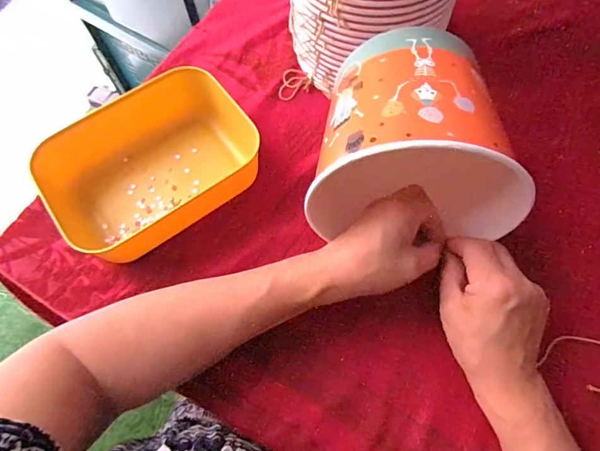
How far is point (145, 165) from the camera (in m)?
0.368
